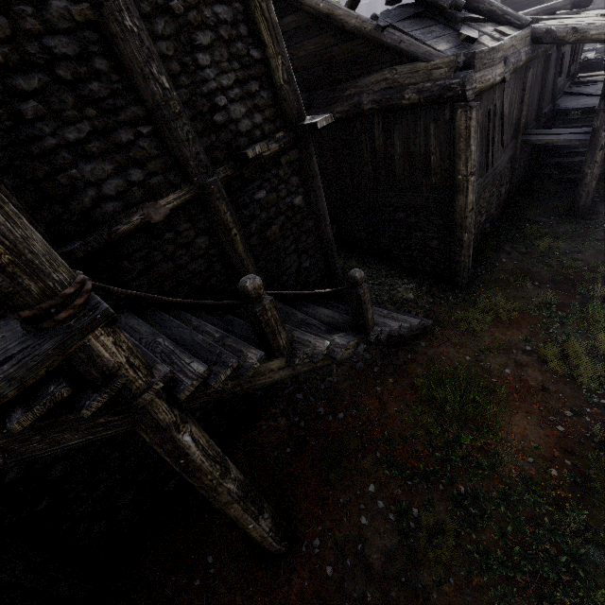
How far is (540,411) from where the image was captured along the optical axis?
5852 millimetres

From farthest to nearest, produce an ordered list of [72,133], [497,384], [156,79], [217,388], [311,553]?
1. [497,384]
2. [311,553]
3. [156,79]
4. [72,133]
5. [217,388]

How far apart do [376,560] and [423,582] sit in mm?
689

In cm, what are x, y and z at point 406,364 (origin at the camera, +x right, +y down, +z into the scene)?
(251, 149, 728)

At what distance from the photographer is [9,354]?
6.31 ft

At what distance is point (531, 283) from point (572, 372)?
3.17m

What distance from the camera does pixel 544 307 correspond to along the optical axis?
25.4 feet

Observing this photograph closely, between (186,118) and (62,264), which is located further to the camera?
(186,118)

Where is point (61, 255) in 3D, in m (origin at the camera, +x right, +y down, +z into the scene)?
(-2.83, -0.55, 3.55)

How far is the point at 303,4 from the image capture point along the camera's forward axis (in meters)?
7.34

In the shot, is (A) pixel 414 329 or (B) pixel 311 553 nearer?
(B) pixel 311 553

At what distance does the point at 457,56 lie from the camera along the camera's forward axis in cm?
630

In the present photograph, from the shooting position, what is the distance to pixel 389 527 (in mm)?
5000

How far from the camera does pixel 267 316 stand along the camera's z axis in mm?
3568

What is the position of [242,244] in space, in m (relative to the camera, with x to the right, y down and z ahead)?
(-1.09, -1.05, 5.48)

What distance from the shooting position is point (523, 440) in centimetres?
554

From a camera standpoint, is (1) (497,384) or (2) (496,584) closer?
(2) (496,584)

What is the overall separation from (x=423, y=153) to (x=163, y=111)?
611 cm

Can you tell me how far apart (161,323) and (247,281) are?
5.38 feet

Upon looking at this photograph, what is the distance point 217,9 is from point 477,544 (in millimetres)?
8897

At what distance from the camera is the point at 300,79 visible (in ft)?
29.0

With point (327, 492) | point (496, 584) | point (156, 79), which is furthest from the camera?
point (327, 492)

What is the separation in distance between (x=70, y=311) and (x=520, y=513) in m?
6.55
